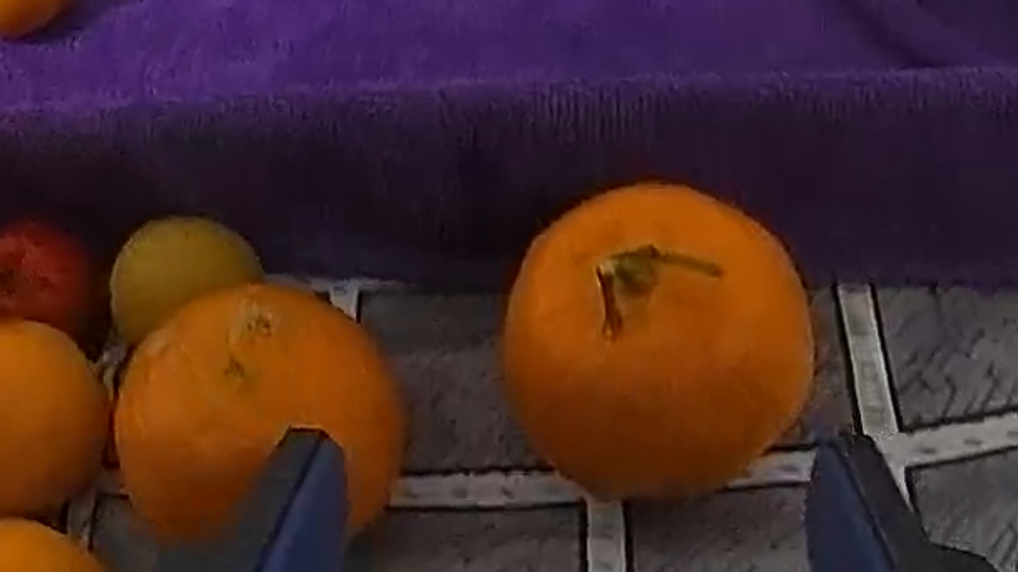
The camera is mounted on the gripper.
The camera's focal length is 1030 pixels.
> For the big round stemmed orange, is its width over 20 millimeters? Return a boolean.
True
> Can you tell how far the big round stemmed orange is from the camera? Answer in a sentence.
It's about 124 millimeters away.
